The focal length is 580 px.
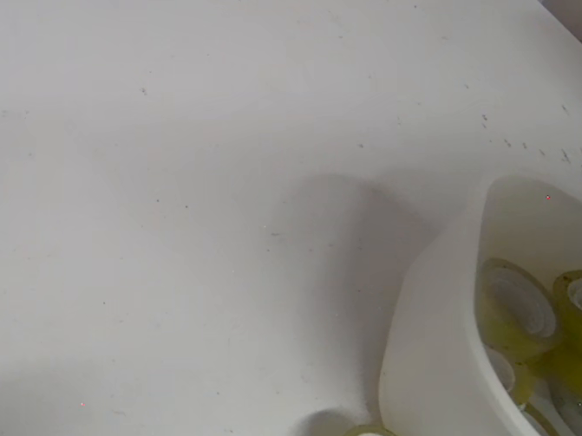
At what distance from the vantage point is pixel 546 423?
342mm

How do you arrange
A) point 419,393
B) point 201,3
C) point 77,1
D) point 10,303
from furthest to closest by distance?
point 201,3, point 77,1, point 419,393, point 10,303

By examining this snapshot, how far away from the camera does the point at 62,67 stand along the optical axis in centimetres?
31.4

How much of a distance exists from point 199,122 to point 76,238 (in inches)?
4.81

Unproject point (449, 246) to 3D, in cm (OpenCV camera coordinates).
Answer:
(5.9, 1.2, 27.7)

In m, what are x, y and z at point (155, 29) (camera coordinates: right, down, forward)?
(-0.088, -0.115, 0.382)

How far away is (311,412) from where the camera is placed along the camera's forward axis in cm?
26.5

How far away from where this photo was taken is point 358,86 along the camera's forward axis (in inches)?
18.45

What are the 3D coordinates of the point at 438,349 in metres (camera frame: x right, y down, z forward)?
(0.053, 0.049, 0.261)

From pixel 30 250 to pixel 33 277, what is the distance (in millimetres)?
13

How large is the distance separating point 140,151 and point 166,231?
50 mm

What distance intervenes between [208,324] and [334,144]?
177mm

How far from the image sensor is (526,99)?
597 mm

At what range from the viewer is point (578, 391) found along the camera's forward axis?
0.341m

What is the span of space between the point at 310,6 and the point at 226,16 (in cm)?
9.6

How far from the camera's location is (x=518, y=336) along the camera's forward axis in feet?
1.025

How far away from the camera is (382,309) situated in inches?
13.06

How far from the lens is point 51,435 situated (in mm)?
191

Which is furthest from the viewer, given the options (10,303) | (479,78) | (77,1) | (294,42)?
(479,78)

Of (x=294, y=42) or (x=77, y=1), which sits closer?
(x=77, y=1)

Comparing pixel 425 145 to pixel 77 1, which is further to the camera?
pixel 425 145
